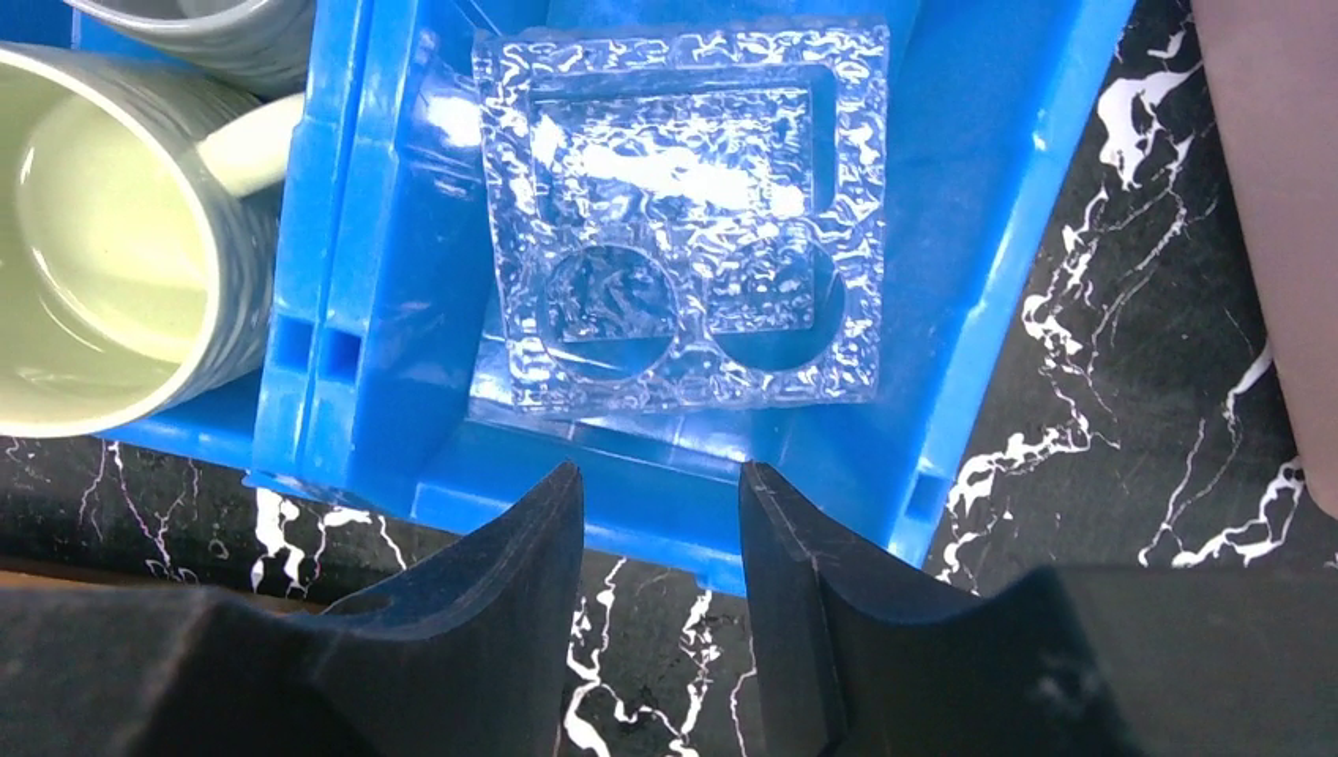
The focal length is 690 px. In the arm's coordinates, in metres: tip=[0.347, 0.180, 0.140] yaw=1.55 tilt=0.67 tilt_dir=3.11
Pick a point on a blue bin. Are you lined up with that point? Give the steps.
Blue bin: at (360, 429)
Going straight down, the gripper lands at: (638, 419)
Offset right in the image ≈ -0.064 m
Offset up in the image ≈ 0.005 m
Image right, in the arm's axes = (cos(yaw), sin(yaw)) = (cos(1.55), sin(1.55)) = (0.021, 1.000)
Image up, in the arm's axes = (-sin(yaw), cos(yaw)) = (-1.000, 0.021)
Move = offset right × image right + offset up × image up = -0.064 × (0.021, 1.000) + 0.005 × (-1.000, 0.021) = (-0.006, -0.064) m
Goal = tip + move = (0.347, 0.180) + (-0.006, -0.064) = (0.341, 0.116) m
Length of the move = √((-0.006)² + (-0.064)²) = 0.064 m
Lined up (within 0.02 m)? 0.064 ≥ 0.02, so no
